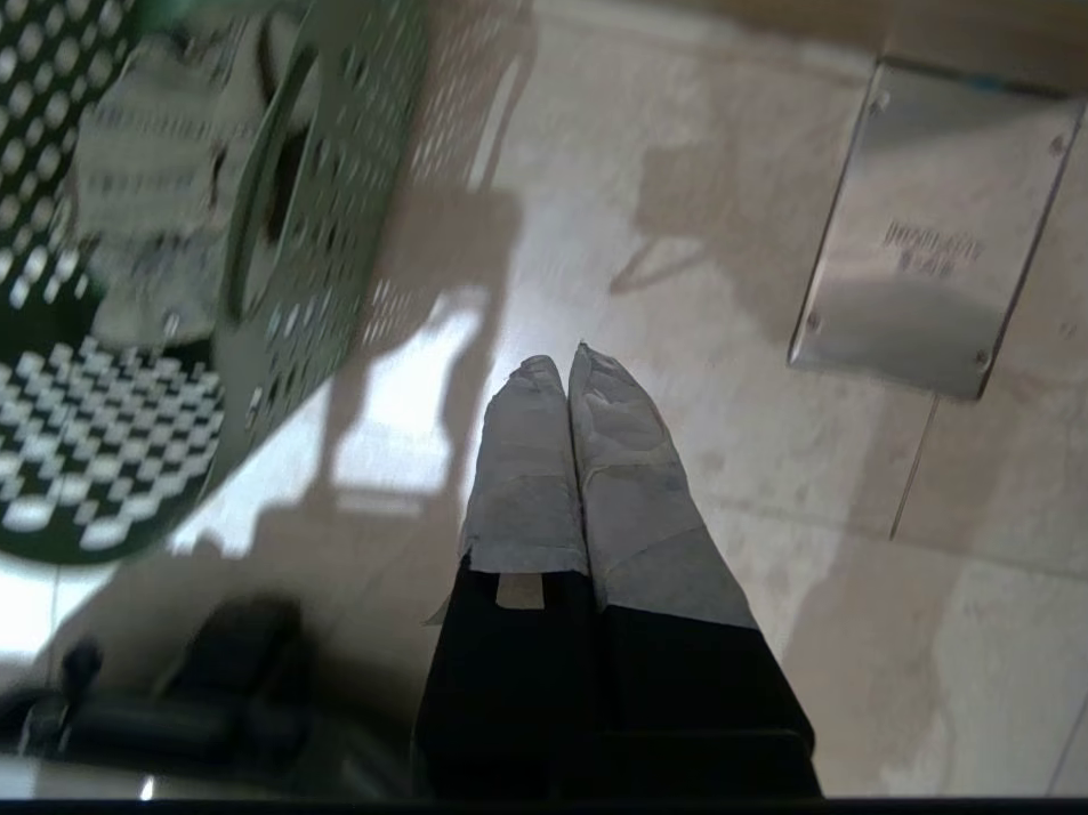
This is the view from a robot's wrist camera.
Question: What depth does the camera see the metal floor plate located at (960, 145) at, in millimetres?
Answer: Estimated at 547 mm.

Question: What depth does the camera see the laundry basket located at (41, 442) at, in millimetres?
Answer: Estimated at 428 mm.

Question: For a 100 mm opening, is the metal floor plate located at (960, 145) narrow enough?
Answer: no

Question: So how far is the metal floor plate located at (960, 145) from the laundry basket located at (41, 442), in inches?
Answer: Looks like 26.4 in.

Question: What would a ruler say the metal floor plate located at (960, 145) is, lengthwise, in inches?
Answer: I make the metal floor plate located at (960, 145) about 8.9 in.

